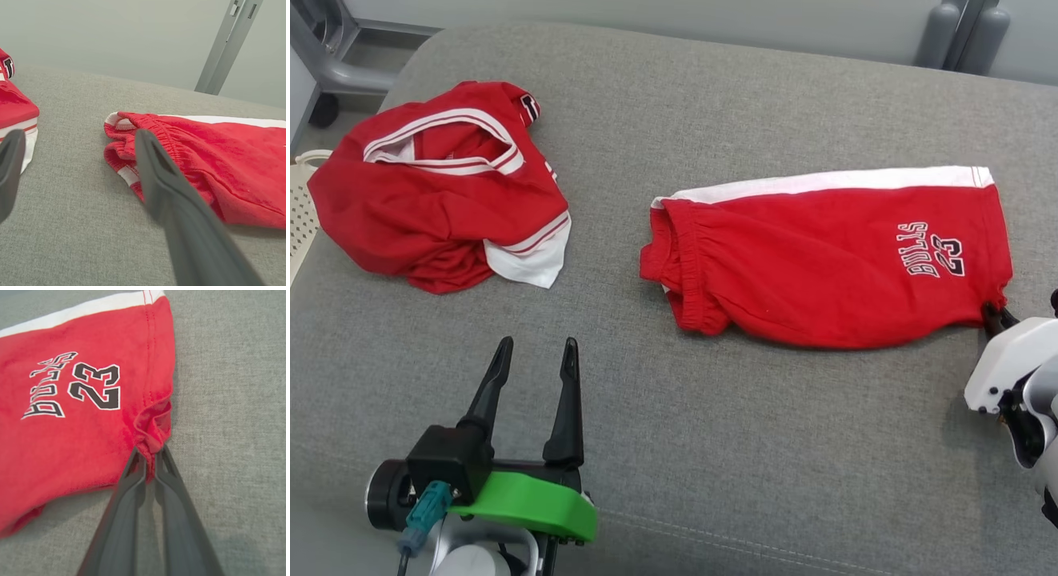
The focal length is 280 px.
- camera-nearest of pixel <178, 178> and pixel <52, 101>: Pixel <178, 178>.
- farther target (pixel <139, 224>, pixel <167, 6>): Pixel <167, 6>.
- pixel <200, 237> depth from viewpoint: 71 mm.
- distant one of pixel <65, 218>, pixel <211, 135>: Pixel <211, 135>.
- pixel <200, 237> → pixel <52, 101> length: 333 mm.
